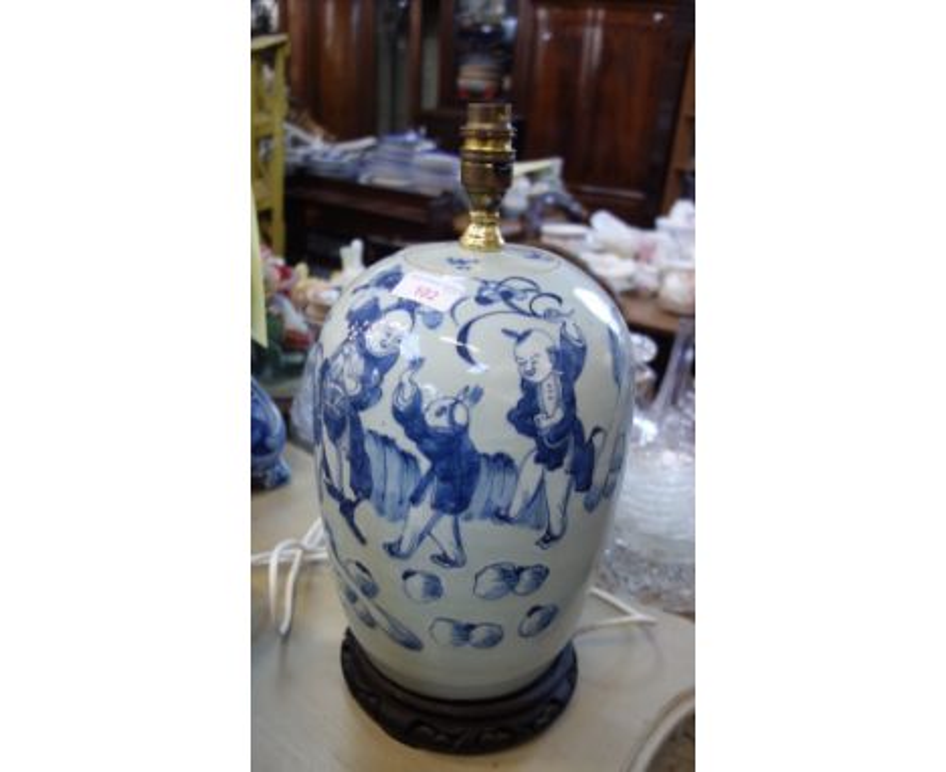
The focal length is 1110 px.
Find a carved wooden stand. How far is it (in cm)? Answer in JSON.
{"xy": [459, 714], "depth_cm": 71.3}
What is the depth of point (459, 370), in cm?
61.2
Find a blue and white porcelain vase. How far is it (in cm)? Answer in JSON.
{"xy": [467, 445], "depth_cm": 61.2}
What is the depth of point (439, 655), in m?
0.678
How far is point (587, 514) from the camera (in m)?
0.653
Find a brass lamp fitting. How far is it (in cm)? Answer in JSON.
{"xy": [486, 172], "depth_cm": 65.1}
